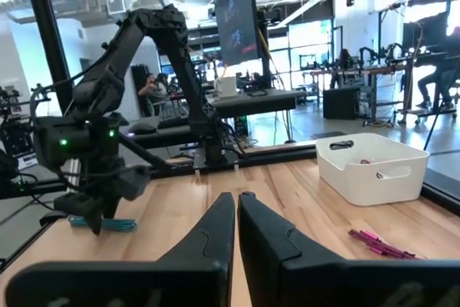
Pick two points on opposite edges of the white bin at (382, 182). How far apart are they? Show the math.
Real size ≈ 19.2 cm
Edges: (320, 174), (426, 162)
Apparent size = √((426 - 320)² + (174 - 162)²) = 107 px
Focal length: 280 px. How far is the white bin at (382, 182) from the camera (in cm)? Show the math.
Distance from the camera = focal length · real size / apparent size = 280 · 19.2 / 107 = 50.2 cm
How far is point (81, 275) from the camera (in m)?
0.035
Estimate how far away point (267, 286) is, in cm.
6.9
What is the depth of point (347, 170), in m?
0.479
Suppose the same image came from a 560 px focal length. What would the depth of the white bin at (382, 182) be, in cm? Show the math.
Distance from the camera = focal length · real size / apparent size = 560 · 19.2 / 107 = 100.5 cm
